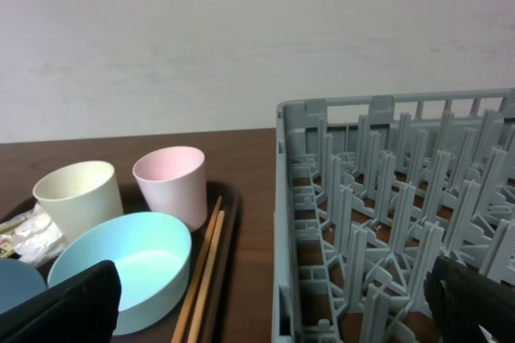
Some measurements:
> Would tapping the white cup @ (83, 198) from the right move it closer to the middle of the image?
no
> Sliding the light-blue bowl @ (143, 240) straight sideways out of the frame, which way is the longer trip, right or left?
right
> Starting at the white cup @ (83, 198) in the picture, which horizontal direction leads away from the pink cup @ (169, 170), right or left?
left
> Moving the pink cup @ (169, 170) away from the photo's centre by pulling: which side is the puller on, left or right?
left
